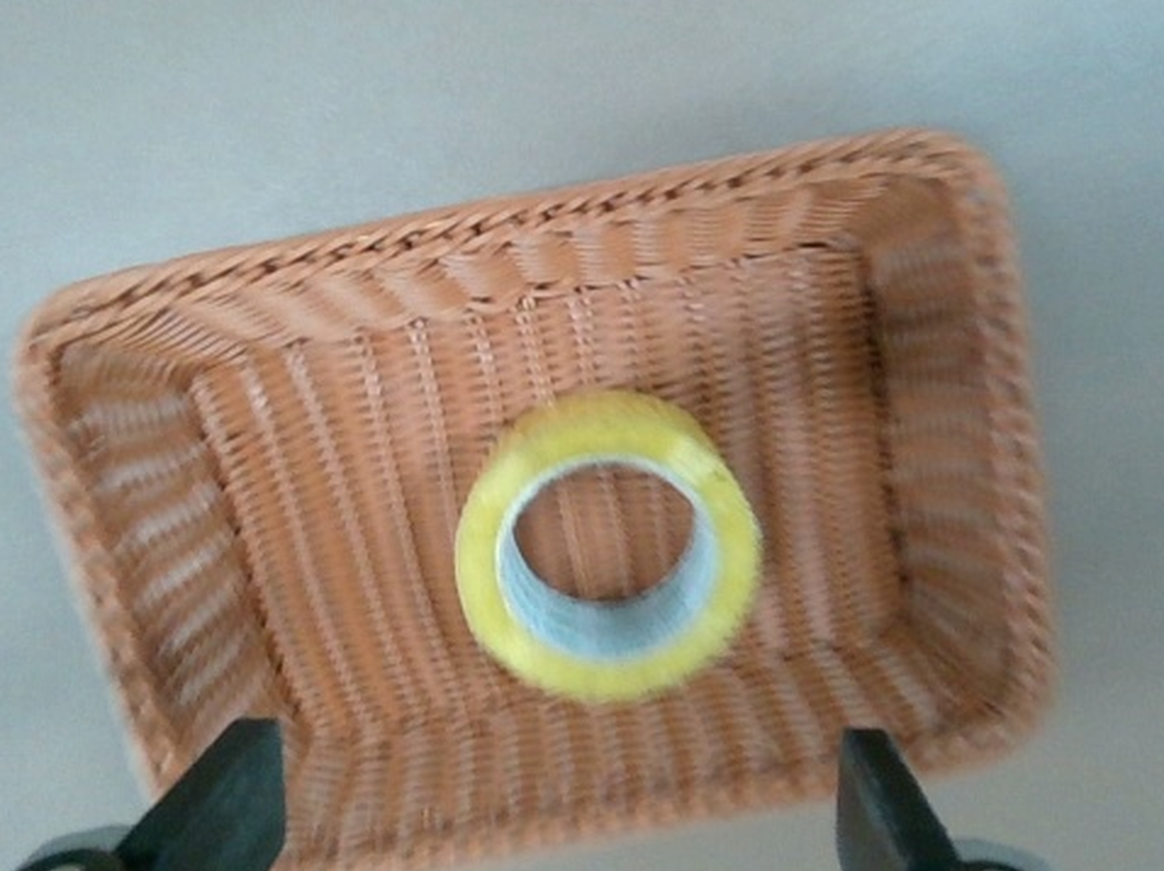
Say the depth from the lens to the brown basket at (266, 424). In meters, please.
0.379 meters.

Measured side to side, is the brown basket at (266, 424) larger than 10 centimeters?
Yes.

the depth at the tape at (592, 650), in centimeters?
36.6 centimeters.

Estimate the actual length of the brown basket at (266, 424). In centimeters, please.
34.4 centimeters.

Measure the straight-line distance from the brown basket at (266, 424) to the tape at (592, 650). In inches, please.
6.2 inches.

